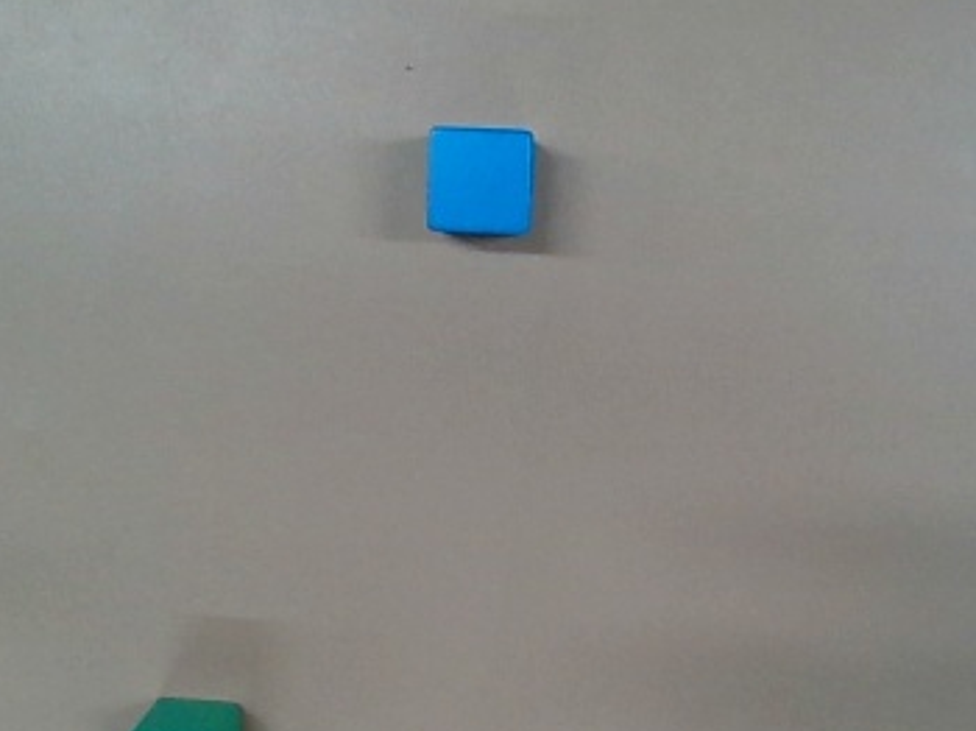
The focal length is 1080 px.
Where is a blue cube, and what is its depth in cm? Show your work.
Location: (481, 179)
Edge pixels: (482, 126), (482, 238)
Size in the image = 238 - 126 = 112 px
Physical size ≈ 5.3 cm
Distance from the camera = focal length · physical size / size in the image = 1080 · 5.3 / 112 = 51.1 cm
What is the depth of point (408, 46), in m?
0.556
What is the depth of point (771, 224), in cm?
57.3
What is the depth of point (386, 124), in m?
0.565
